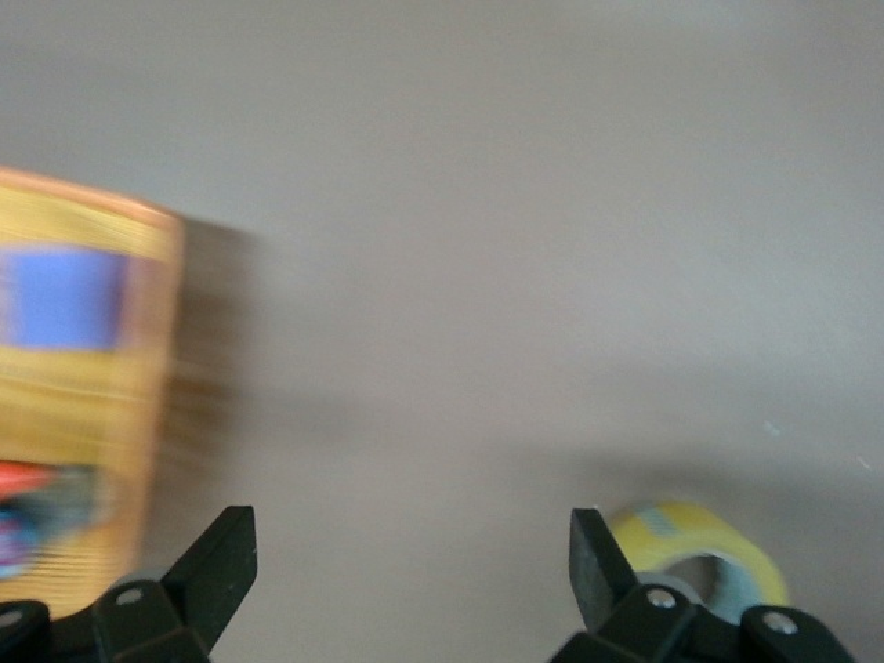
Centering the tool tip on the tape near (665, 535) calls for a sideways translation of 14.8 centimeters to the right.
The distance from the camera to the tape near (665, 535) is 33.7 centimeters.
